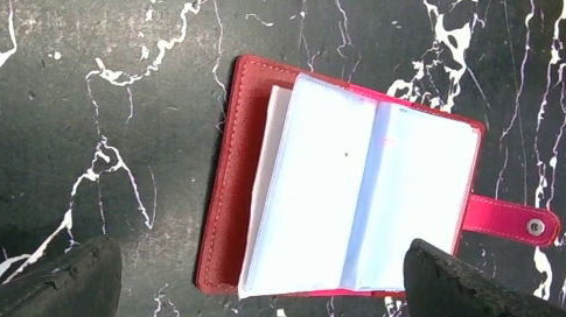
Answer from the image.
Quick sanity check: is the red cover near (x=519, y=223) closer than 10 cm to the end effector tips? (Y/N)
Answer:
N
